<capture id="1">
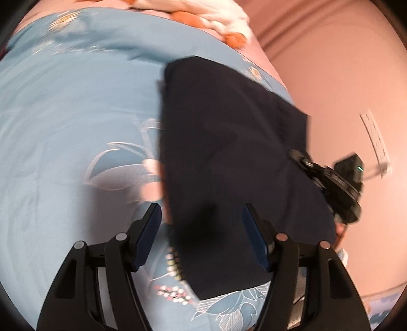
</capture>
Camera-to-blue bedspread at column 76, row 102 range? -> About 16.7 centimeters
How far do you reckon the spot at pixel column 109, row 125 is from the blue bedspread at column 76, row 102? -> About 7.8 centimeters
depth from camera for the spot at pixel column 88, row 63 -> About 17.5 centimeters
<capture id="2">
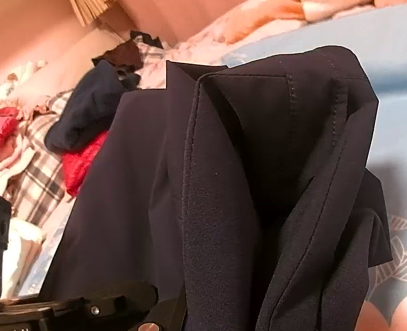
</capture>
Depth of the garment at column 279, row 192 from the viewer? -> About 9.0 centimeters
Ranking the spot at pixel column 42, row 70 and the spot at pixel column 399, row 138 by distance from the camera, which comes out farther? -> The spot at pixel column 42, row 70
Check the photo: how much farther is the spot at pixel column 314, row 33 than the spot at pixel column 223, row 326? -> About 24.9 centimeters
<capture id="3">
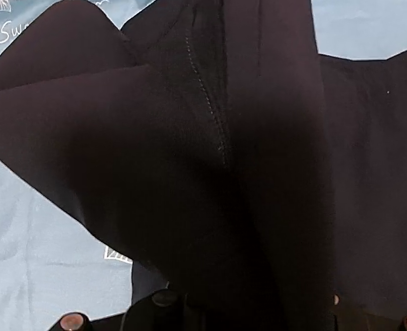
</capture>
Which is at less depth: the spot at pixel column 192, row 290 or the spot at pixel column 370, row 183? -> The spot at pixel column 192, row 290
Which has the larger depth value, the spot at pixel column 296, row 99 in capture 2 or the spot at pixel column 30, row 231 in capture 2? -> The spot at pixel column 30, row 231 in capture 2
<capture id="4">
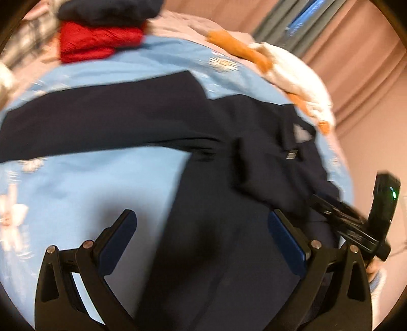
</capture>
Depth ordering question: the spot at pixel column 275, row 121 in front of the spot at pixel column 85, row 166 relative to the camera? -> Nope
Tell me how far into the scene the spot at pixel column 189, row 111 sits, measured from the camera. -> About 24.2 centimeters
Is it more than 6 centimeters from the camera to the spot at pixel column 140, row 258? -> Yep
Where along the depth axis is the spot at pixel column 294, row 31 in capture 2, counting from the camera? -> About 34.4 centimeters
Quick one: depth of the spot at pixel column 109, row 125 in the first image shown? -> About 19.1 centimeters
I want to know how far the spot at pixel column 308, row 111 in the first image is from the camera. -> About 94.4 centimeters
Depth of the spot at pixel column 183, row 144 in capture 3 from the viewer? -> About 8.7 centimeters
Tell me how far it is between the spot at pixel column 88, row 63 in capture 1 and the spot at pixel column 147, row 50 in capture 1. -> About 11.7 centimeters
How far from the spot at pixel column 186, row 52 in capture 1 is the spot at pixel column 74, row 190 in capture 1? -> About 31.3 centimeters
